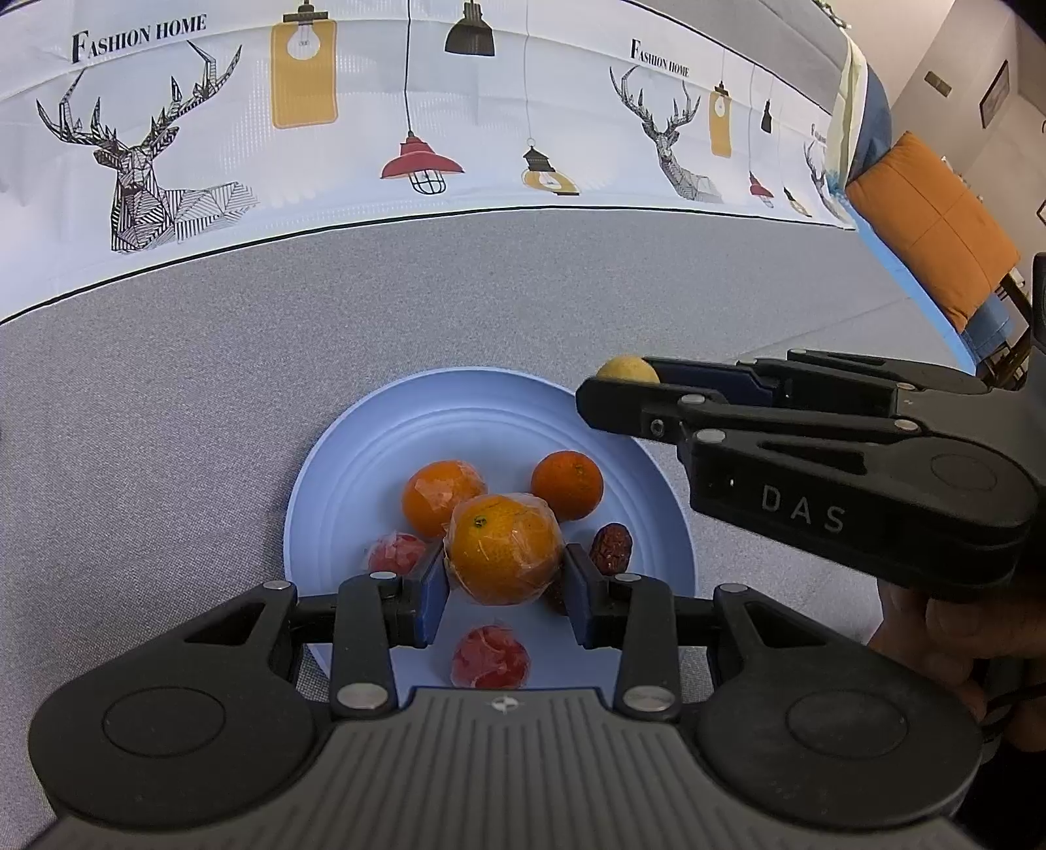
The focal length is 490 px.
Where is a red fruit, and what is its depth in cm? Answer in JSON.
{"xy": [491, 659], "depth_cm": 18.3}
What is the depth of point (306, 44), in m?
0.299
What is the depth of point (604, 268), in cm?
40.2
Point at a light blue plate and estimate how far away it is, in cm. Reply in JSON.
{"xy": [499, 420], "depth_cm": 27.1}
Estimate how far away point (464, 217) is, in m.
0.382
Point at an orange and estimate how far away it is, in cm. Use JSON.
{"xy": [503, 541], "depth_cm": 13.4}
